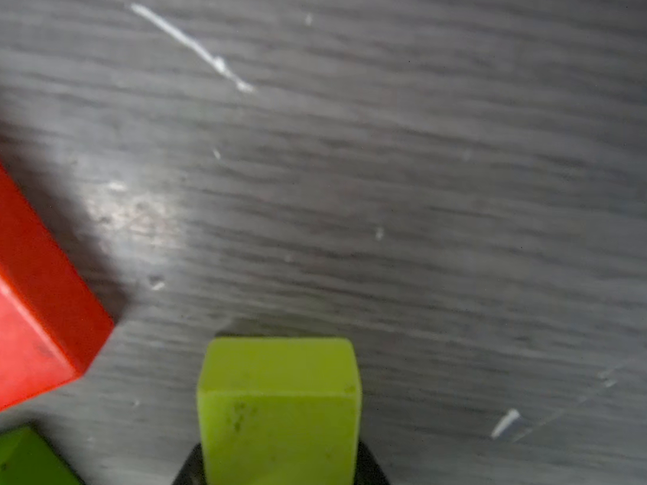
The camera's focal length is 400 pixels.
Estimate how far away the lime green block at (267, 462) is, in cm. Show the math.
True size ≈ 2.9 cm
Edge pixels: (204, 462), (355, 462)
Size in pixels = 355 - 204 = 151 px
Distance from the camera = focal length × true size / size in pixels = 400 × 2.9 / 151 = 7.7 cm
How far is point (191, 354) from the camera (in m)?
0.082
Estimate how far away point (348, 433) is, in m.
0.074
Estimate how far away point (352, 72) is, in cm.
6.0
